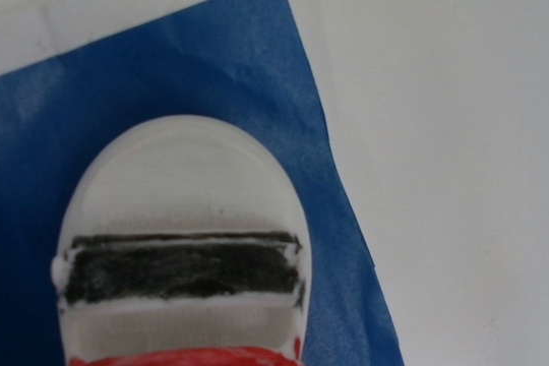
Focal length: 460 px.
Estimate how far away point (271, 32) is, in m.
0.123
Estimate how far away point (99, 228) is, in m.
0.098
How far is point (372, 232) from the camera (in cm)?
13.8
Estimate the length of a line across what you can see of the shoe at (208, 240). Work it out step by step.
True size ≈ 6.2 cm
Opposite edges: (59, 240), (309, 240)
Apparent size = 309 − 59 = 250 px
